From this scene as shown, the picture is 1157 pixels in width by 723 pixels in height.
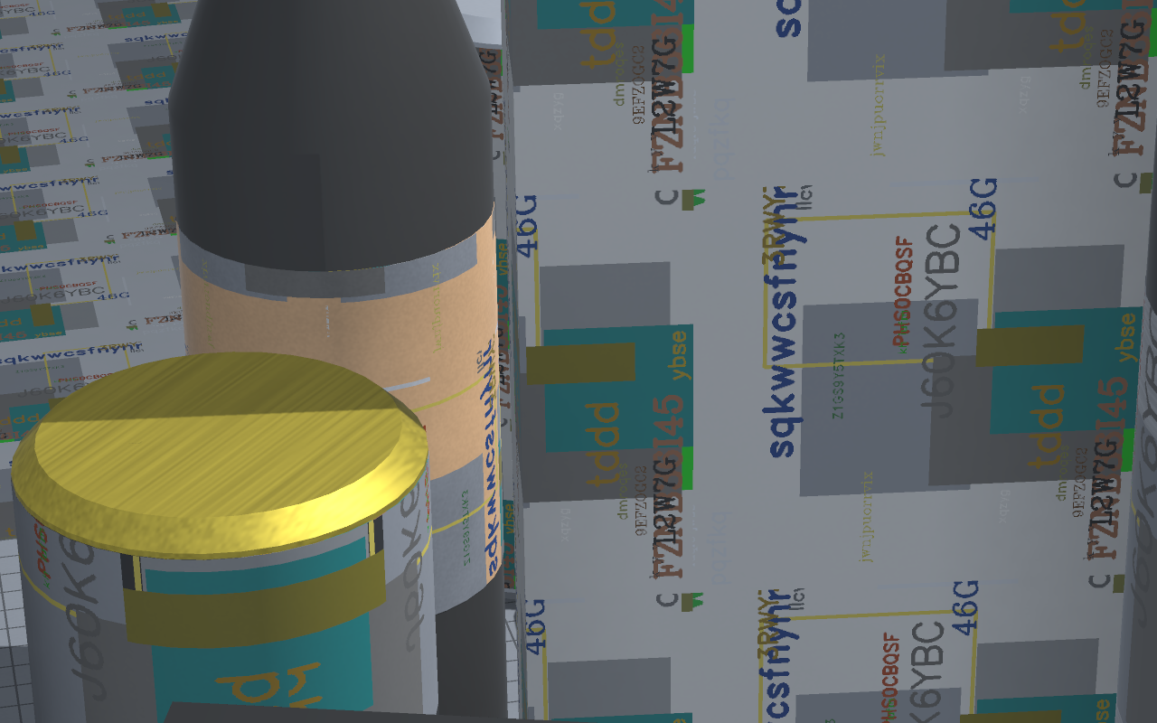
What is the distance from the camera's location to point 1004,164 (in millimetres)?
526

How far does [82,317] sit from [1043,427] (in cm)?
230.4

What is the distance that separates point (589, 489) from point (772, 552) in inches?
1.34

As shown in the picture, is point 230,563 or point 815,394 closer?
point 230,563

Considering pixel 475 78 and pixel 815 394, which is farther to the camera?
pixel 475 78

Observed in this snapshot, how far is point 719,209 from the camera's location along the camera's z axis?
52.6 centimetres

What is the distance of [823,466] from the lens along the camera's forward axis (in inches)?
21.57

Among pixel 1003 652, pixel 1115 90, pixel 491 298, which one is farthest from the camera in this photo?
pixel 491 298

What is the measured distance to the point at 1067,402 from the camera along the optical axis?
54.6 centimetres

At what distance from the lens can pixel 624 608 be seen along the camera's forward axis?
0.557 meters

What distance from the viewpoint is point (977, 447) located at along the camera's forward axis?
0.548 metres

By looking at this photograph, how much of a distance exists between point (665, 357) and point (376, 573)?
6.7cm

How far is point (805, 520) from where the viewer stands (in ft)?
1.811

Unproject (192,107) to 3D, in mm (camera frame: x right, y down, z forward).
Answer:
(-70, -46, 587)

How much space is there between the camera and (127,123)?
3.206 m

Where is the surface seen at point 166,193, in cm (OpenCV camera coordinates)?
(-38.6, -15.7, 304.1)

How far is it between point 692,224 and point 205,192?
107 millimetres

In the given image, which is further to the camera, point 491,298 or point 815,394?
point 491,298

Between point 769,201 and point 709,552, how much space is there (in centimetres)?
6.5

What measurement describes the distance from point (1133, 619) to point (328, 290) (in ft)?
0.540

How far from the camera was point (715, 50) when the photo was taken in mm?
514

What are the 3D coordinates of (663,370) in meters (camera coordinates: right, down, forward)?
(0.014, 0.002, 0.538)

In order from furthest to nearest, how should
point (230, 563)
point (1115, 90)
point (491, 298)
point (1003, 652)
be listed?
point (491, 298), point (1003, 652), point (1115, 90), point (230, 563)
